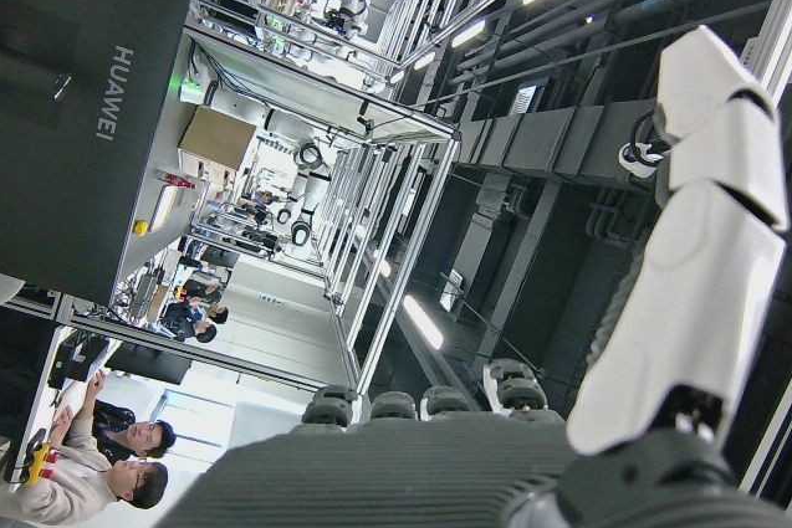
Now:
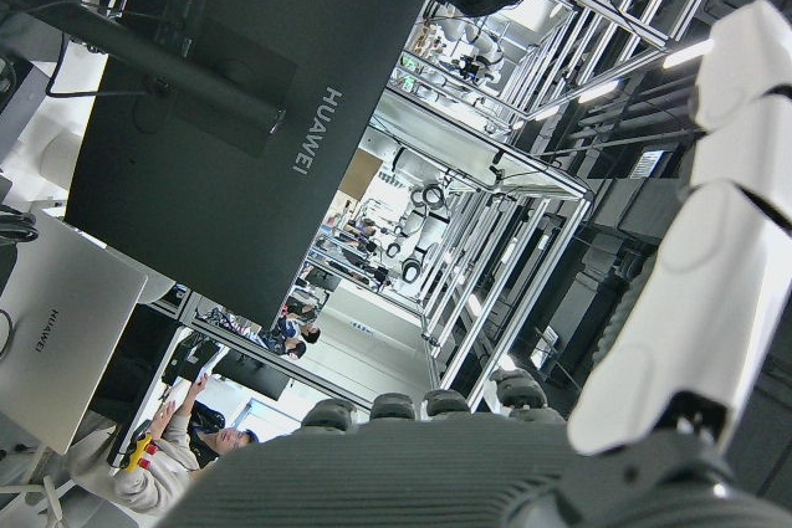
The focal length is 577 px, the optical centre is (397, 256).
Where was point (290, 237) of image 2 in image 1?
[109, 209]
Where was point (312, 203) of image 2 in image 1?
[127, 169]
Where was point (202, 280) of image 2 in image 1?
[23, 266]
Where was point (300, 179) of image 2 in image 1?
[107, 146]
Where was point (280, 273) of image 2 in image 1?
[107, 247]
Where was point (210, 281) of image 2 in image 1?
[33, 266]
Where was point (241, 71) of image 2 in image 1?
[19, 38]
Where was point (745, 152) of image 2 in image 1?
moved
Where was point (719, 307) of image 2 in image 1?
moved
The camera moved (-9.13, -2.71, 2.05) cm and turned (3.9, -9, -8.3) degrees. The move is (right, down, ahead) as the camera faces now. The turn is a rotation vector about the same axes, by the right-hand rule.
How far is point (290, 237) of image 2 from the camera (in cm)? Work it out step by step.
Match in image 1: (109, 209)
Lens distortion: small
Without the rotation = (109, 209) rotated by (-3.9, 9, 8.3) degrees = (222, 218)
Shift in x = 222 - 290 = -68 px
Pixels from centre = 222 - 397 = -175 px
Depth = (focal length * move right - pixels from centre * move ahead) / shift = (577 * (-9.13) - (-175) * 2.05) / (-68) = (-5268.01 - (-358.75)) / (-68) = -4909.26 / (-68) = 72.2 cm
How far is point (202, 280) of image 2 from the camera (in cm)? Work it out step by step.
Match in image 1: (23, 266)
Lens distortion: small
Without the rotation = (23, 266) rotated by (-3.9, 9, 8.3) degrees = (140, 259)
Shift in x = 140 - 202 = -62 px
Pixels from centre = 140 - 397 = -257 px
Depth = (focal length * move right - pixels from centre * move ahead) / shift = (577 * (-9.13) - (-257) * 2.05) / (-62) = (-5268.01 - (-526.85)) / (-62) = -4741.16 / (-62) = 76.5 cm
